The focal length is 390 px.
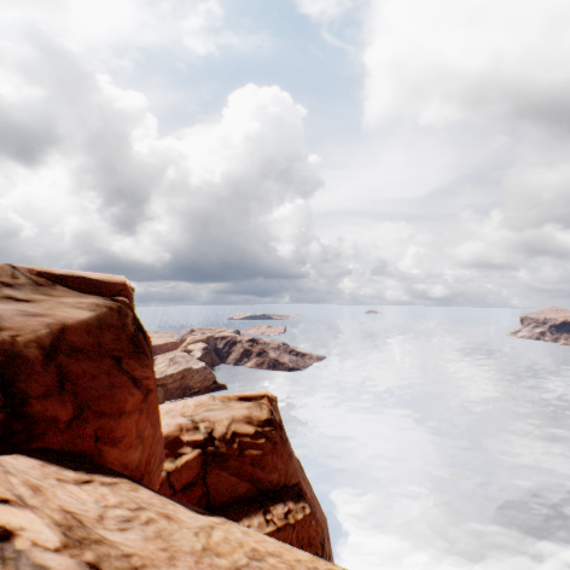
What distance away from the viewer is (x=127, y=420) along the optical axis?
367 inches

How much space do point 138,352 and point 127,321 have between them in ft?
3.71

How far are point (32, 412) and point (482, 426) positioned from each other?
83.7 metres

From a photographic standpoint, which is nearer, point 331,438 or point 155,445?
point 155,445

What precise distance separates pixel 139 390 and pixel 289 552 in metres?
4.99

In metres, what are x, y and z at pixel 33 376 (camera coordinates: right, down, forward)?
(-4.79, 1.75, 7.83)

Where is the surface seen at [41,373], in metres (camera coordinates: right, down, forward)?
(-4.76, 1.76, 8.03)

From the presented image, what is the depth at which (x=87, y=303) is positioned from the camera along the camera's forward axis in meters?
10.8

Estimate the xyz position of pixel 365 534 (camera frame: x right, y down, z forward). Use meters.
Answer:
(9.20, 28.02, 43.24)

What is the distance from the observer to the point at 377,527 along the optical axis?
146 ft

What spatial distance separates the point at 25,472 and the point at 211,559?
10.0 ft

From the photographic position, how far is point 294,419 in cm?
8042

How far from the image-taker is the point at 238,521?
20664 millimetres

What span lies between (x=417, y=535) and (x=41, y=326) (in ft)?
157

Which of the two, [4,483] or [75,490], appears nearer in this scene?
[4,483]

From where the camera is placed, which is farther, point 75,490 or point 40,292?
point 40,292

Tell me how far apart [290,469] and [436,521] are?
30.4 m

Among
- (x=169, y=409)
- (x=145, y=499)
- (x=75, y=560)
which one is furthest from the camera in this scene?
(x=169, y=409)

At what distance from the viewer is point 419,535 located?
4271cm

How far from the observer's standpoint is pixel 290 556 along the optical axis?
7.90m

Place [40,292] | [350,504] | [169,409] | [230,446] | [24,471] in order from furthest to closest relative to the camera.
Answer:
[350,504] > [169,409] > [230,446] > [40,292] > [24,471]

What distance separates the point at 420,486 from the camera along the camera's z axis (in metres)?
53.0

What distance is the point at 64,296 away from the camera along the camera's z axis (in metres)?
10.6
